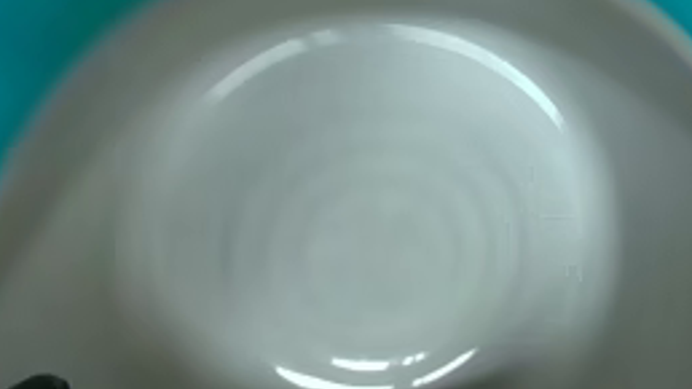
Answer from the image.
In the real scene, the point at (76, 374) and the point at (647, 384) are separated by 9.6 cm, point to point.
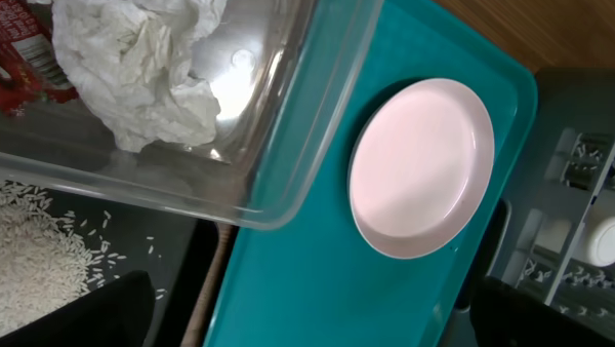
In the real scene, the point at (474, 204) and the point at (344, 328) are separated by 20.3 cm, point to point.
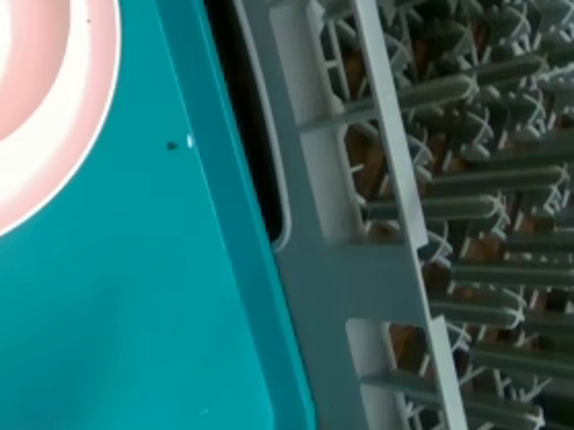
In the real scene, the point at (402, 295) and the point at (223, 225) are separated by 9.7 cm, point to point.
